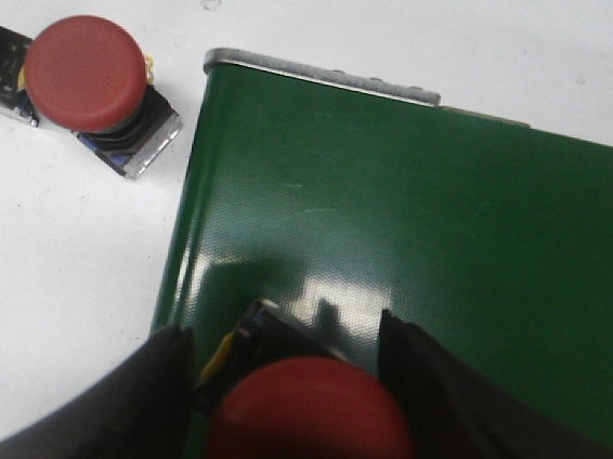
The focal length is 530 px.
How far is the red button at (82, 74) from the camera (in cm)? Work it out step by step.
Real size ≈ 3.8 cm
Endpoints: (25, 74), (145, 74)
Size in the image = 145 − 25 = 120 px
Distance from the camera = focal length × real size / size in the image = 530 × 3.8 / 120 = 16.8 cm
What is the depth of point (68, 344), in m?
0.235
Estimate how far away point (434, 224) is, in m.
0.179
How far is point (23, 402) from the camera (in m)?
0.232
